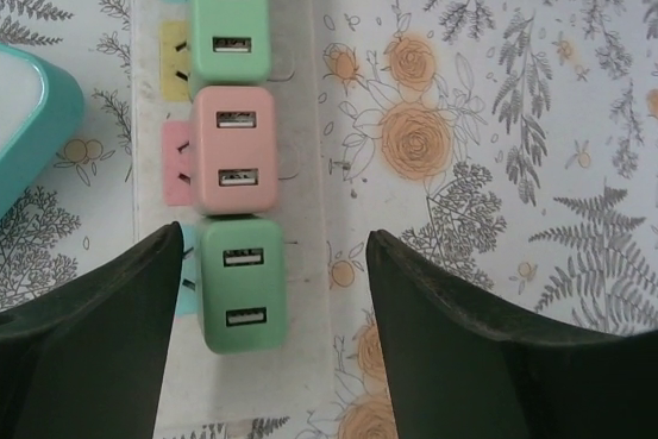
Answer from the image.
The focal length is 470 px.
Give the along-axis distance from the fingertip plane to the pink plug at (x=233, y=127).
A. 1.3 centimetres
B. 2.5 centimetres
B
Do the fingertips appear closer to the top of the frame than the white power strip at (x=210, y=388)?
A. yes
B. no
A
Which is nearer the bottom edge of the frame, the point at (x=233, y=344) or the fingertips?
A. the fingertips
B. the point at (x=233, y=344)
B
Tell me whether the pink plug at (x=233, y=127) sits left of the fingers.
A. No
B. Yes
B
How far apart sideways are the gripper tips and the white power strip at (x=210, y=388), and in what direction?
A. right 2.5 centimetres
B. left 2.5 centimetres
B
